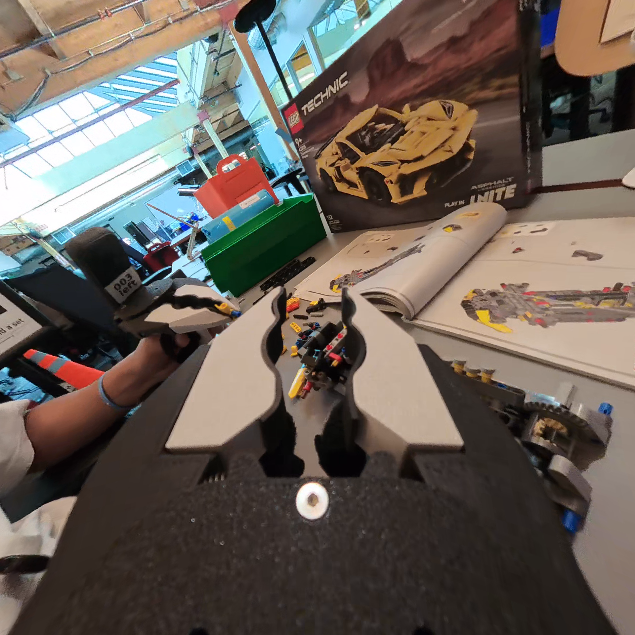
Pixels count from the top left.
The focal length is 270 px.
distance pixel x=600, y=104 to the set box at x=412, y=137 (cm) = 209
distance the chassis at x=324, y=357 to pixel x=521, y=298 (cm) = 18
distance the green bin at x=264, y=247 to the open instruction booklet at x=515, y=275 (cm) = 46
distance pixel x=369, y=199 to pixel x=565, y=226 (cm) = 30
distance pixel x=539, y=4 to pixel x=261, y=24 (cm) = 316
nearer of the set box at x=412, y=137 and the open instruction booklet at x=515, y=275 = open instruction booklet
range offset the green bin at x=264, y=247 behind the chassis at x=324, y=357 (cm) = 34
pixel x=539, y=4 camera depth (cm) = 27
